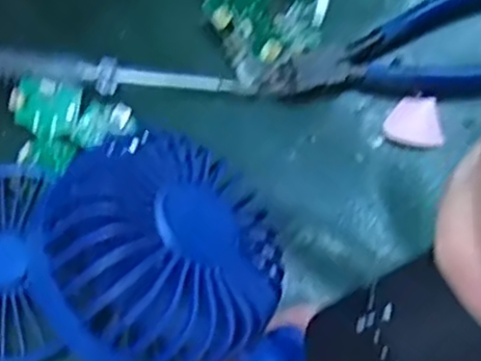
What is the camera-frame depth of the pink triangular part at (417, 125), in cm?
34.0
